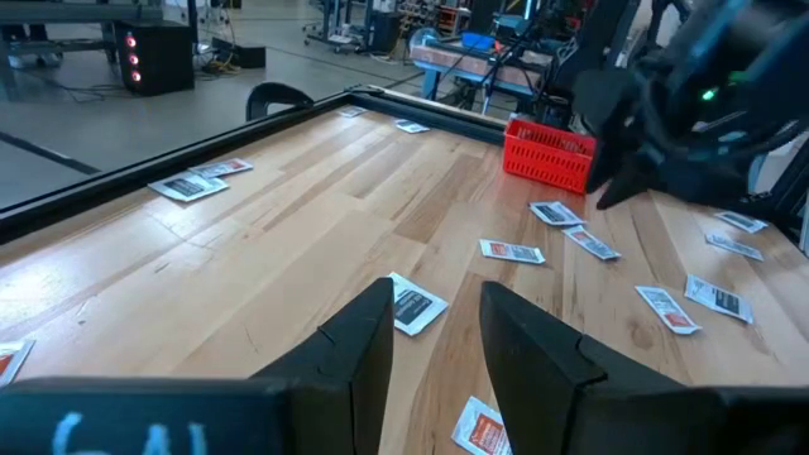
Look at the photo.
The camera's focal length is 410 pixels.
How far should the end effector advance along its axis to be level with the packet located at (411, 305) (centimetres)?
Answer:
about 19.0 cm
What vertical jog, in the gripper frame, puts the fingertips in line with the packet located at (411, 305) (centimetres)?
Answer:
down by 11.0 cm
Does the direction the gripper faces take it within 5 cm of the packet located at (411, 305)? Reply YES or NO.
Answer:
NO
